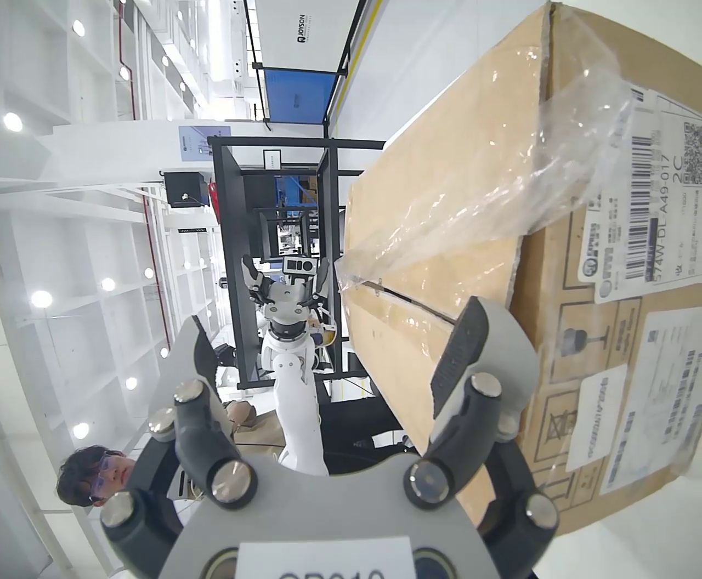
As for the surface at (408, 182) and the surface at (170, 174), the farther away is the surface at (170, 174).
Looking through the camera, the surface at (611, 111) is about 0.084m away.
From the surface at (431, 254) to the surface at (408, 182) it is 0.060m.
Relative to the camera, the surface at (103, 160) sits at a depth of 2.597m.
